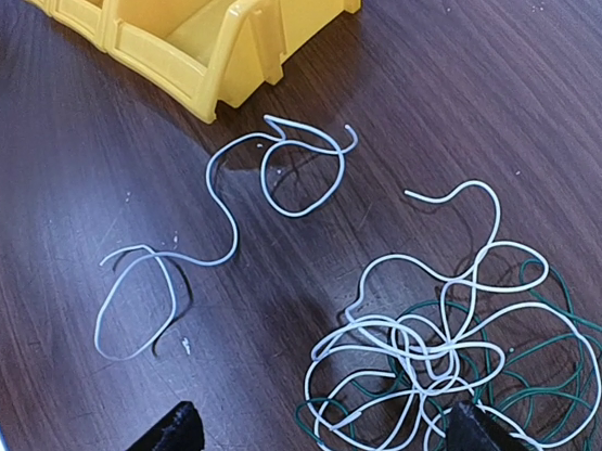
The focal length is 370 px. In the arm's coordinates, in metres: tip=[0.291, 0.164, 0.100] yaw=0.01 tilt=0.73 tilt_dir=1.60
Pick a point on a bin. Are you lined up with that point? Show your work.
Bin: at (203, 36)
Where the gripper would land, going straight down: (327, 389)
Gap right in the image: about -0.089 m
Gap up in the image: about 0.238 m
Image right, in the arm's axes = (cos(yaw), sin(yaw)) = (cos(0.01), sin(0.01)) = (1.000, 0.010)
Image up, in the arm's axes = (-sin(yaw), cos(yaw)) = (-0.010, 1.000)
Move = gap right * image right + gap up * image up = -0.089 * (1.000, 0.010) + 0.238 * (-0.010, 1.000) = (-0.091, 0.237) m
Target = tip + move = (0.291, 0.164) + (-0.091, 0.237) = (0.200, 0.401) m
Distance to move = sqrt((-0.091)^2 + 0.237^2) = 0.254 m
Lined up (within 0.02 m)? 0.254 >= 0.02, so no
